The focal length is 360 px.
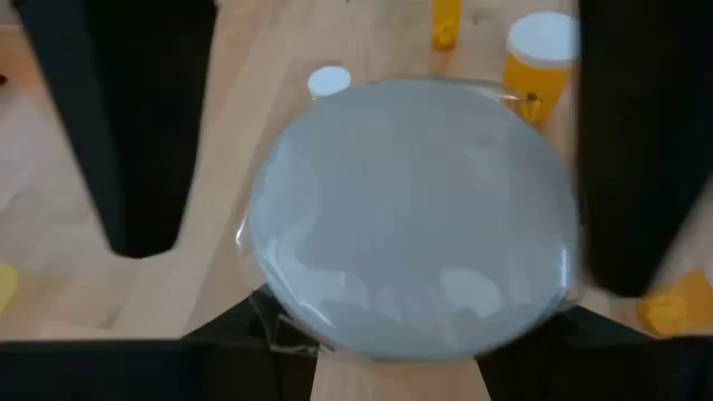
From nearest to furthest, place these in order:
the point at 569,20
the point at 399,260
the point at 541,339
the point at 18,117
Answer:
the point at 399,260 → the point at 541,339 → the point at 569,20 → the point at 18,117

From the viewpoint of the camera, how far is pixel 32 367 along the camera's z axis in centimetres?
3.6

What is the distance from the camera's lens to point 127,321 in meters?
0.218

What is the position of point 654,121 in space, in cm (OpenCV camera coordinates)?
(3.4, -0.9, 4.1)

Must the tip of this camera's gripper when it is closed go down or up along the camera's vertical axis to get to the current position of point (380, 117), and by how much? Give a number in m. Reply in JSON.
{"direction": "up", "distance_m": 0.032}

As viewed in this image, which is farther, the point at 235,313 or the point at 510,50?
the point at 510,50

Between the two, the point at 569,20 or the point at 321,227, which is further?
the point at 569,20

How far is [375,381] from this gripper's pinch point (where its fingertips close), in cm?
10.6

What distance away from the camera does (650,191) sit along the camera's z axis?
1.67 inches

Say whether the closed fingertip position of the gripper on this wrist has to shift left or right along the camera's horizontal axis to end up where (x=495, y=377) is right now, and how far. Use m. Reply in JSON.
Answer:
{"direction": "right", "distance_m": 0.021}

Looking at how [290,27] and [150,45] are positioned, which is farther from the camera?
[290,27]

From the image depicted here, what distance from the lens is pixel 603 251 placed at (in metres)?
0.048

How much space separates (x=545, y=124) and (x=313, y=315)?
261 millimetres

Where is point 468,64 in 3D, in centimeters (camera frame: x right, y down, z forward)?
(9.1, -11.7, 29.9)

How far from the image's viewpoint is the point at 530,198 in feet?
0.147

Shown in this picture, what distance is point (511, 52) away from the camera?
21.4 cm

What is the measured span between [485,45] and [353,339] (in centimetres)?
32.7

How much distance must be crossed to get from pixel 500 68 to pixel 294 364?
0.293 metres

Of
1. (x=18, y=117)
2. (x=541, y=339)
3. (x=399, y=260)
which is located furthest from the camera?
(x=18, y=117)

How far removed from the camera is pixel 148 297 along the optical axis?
225 millimetres

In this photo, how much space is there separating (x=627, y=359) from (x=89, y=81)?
0.080 metres

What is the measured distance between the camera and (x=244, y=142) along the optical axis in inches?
11.18

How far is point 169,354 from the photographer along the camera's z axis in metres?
0.035

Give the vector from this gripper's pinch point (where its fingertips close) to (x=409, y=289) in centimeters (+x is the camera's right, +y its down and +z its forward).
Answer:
(-0.4, -0.9, -6.8)

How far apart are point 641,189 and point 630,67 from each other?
0.050 feet

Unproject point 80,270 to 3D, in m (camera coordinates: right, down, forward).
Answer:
(-0.188, 0.044, 0.241)

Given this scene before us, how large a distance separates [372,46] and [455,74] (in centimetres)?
8.2
